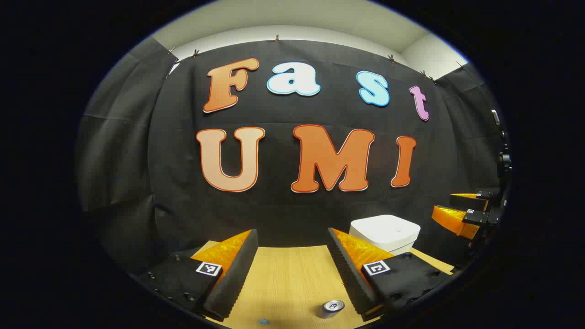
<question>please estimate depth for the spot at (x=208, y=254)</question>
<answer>Somewhere near 0.081 m.</answer>
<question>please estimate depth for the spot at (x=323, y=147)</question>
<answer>Somewhere near 0.554 m.</answer>
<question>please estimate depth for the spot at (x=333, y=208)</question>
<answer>Somewhere near 0.579 m.</answer>
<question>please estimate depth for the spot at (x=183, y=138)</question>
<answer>Somewhere near 0.551 m.</answer>
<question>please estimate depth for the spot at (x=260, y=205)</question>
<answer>Somewhere near 0.569 m.</answer>
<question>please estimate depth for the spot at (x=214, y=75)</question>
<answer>Somewhere near 0.530 m.</answer>
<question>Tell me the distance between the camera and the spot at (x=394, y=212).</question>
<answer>Estimated at 0.579 m.</answer>
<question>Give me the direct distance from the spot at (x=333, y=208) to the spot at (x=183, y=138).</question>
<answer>About 0.782 m, straight-line.</answer>
